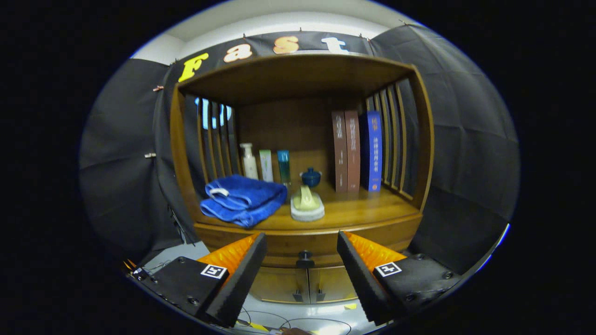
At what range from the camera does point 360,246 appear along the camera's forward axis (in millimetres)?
104

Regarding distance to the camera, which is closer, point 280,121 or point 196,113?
point 280,121

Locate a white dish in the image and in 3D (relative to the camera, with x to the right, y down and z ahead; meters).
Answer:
(307, 216), at (0.012, 0.098, 0.295)

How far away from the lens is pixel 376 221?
0.268 m

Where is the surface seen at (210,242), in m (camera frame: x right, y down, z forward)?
(-0.216, 0.187, 0.281)

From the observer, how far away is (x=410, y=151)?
74.0 centimetres

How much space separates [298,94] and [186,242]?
1592 mm

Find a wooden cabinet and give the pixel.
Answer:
(419, 139)

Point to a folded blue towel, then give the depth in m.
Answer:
(244,199), 0.310 m

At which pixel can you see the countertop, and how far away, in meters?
(363,209), 0.322 meters

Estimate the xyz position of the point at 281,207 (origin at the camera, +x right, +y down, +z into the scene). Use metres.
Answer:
(-0.050, 0.097, 0.368)

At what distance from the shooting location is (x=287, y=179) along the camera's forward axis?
1.729 ft

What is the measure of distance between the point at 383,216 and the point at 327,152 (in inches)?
14.57

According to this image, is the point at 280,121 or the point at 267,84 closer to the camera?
the point at 267,84

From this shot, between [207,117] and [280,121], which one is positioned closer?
[207,117]

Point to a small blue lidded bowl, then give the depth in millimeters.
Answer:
[310, 177], 481 millimeters

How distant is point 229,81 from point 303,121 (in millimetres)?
337

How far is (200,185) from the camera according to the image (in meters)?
0.985

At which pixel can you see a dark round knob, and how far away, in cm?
(305, 255), 25.8 cm

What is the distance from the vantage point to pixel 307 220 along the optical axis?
29.7 centimetres

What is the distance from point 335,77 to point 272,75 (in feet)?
0.527

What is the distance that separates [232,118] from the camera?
0.528 metres

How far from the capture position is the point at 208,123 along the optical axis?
36.7 cm
